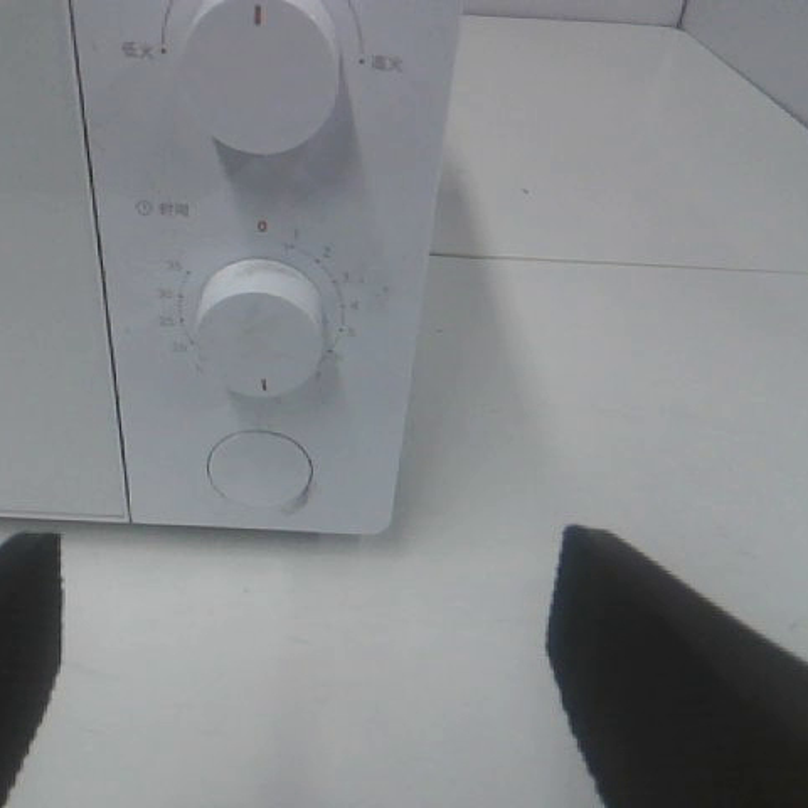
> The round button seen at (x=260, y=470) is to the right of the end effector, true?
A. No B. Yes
A
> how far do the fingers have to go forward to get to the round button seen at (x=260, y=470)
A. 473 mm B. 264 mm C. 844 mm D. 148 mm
D
